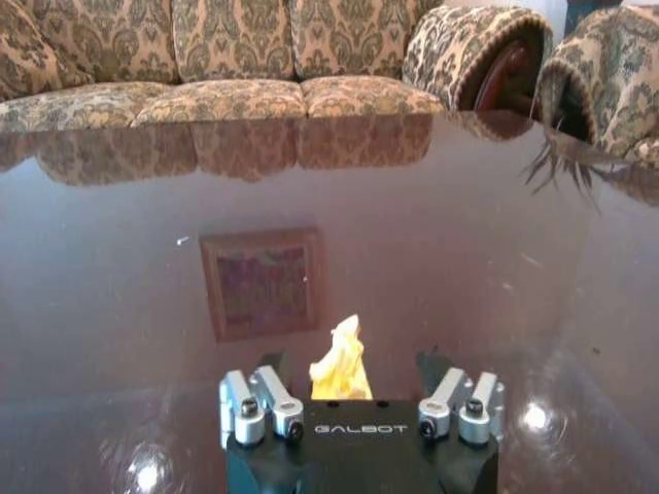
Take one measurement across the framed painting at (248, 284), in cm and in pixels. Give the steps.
True size ≈ 10.8 cm
Endpoints: (207, 289), (320, 277)
Size in the image = √((320 − 207)² + (289 − 277)²) = 114 px
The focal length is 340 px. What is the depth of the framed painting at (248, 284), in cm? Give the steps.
Distance from the camera = focal length × true size ÷ size in the image = 340 × 10.8 ÷ 114 = 32.2 cm
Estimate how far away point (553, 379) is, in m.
0.233
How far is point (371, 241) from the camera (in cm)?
38.0
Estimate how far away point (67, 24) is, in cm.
142.2
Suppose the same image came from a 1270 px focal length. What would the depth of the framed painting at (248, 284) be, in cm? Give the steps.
Distance from the camera = focal length × true size ÷ size in the image = 1270 × 10.8 ÷ 114 = 120.3 cm
